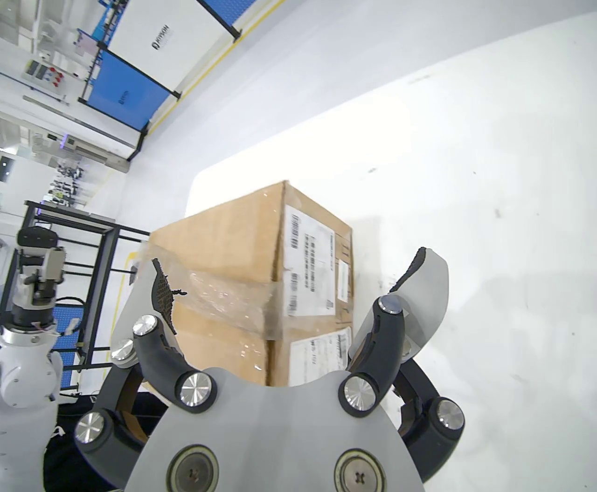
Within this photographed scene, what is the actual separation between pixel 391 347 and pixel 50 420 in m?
0.574

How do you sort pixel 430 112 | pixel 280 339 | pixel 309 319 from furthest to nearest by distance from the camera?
1. pixel 430 112
2. pixel 309 319
3. pixel 280 339

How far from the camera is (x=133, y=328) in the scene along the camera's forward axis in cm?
8.0

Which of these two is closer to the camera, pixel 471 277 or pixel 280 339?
pixel 280 339

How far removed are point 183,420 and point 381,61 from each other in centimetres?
153.9

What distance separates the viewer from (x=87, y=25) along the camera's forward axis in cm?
241.2

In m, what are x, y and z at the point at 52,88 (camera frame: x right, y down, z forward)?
(-3.287, -2.274, 3.010)

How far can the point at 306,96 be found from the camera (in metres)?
1.415

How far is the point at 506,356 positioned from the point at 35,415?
639 mm

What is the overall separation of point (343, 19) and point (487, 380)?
6.447 feet

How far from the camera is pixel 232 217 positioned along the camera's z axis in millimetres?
248

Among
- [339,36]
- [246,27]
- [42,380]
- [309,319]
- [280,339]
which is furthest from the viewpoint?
[246,27]

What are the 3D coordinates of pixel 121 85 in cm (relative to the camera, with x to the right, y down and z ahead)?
(-225.9, -227.0, 306.9)

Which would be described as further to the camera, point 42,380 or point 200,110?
point 200,110

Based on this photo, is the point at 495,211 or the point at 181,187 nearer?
the point at 495,211

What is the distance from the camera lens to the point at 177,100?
127.21 inches

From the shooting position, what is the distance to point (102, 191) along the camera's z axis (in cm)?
408.0

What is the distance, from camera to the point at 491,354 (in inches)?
7.77

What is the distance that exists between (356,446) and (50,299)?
1.526 feet

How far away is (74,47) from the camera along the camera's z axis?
2678 mm

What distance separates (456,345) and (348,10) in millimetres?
1970

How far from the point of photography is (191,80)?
2.986 metres

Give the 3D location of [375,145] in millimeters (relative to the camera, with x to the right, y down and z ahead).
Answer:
(143, -148, 329)
